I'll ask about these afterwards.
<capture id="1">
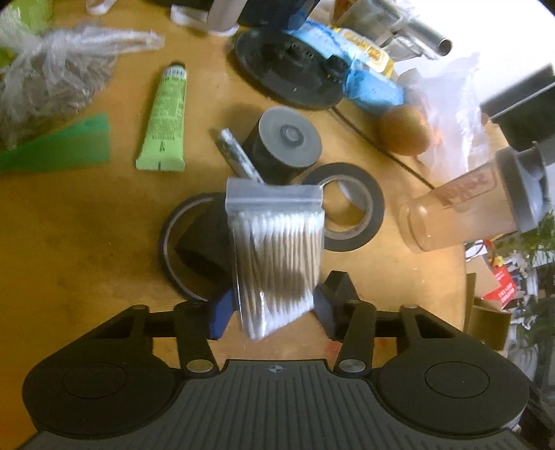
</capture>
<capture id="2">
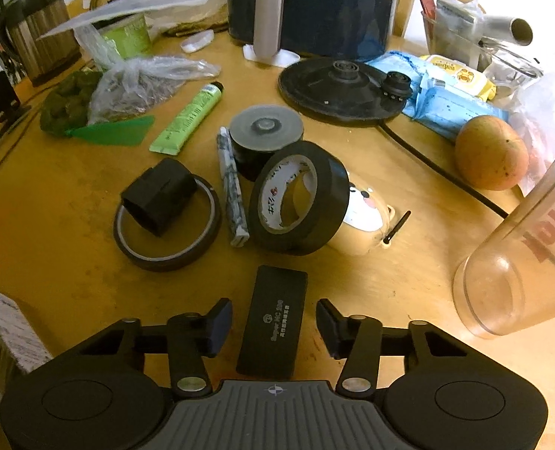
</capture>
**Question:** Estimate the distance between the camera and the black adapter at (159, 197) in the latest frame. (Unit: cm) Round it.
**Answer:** ~17 cm.

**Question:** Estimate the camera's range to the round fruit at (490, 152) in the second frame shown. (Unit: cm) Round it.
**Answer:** ~18 cm.

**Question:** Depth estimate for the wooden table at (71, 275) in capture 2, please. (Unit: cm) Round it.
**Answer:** ~18 cm.

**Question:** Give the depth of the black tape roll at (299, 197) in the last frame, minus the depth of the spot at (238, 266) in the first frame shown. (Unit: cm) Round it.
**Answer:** 5 cm.

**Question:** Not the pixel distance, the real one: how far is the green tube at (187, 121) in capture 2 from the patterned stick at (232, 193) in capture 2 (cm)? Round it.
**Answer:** ~11 cm.

